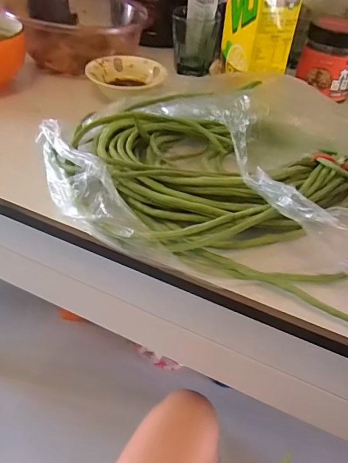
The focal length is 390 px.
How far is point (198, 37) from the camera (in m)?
0.599
